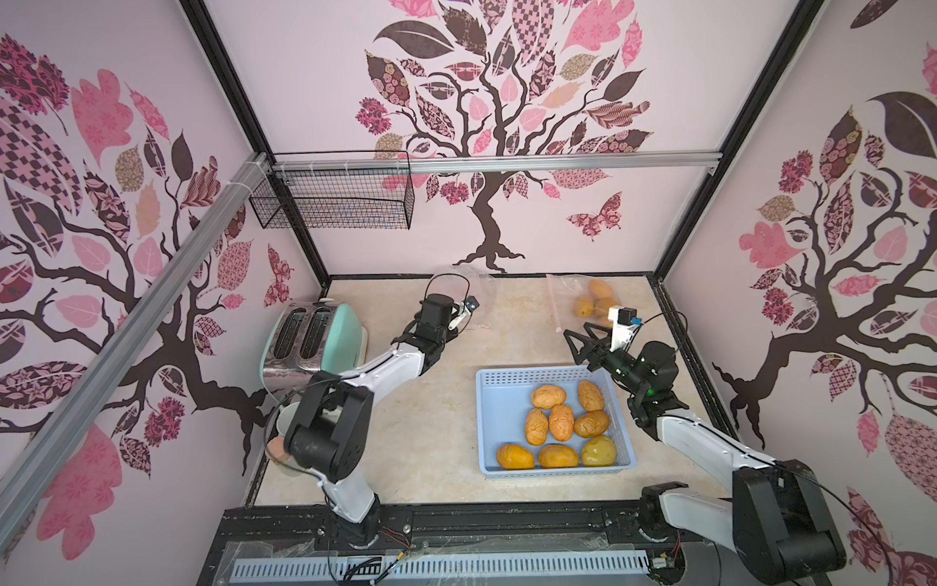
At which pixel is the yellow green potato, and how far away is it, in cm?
(600, 449), 82.2 cm
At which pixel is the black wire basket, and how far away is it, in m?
(373, 198), 0.803 m
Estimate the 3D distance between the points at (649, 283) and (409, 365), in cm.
95.4
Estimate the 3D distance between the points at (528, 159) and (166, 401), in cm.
95.9
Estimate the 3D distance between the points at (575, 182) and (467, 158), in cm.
32.1
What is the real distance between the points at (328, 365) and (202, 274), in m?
0.310
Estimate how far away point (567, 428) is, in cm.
84.5
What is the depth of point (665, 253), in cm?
120.6
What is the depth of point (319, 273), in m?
1.215
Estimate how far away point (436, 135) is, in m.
0.908
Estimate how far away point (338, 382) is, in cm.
51.1
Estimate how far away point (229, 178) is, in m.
0.802
